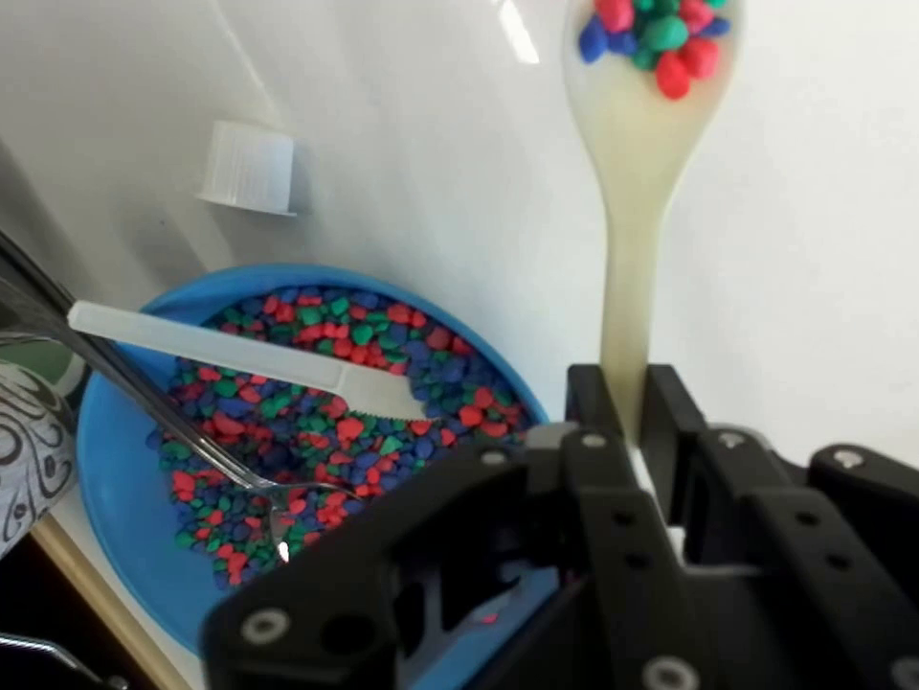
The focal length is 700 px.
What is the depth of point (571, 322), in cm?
27.0
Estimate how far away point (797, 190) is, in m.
0.241
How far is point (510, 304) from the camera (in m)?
0.271
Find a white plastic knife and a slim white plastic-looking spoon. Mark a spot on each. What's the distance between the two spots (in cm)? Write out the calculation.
White plastic knife: at (375, 391), depth: about 24.7 cm
Slim white plastic-looking spoon: at (643, 130), depth: about 13.9 cm
Gap across the image: about 9.2 cm
Depth gap = 24.7 - 13.9 = 10.8 cm
Distance = sqrt(gap across the image^2 + depth gap^2) = sqrt(9.2^2 + 10.8^2) = 14.2 cm
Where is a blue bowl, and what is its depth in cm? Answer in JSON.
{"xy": [163, 571], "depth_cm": 27.2}
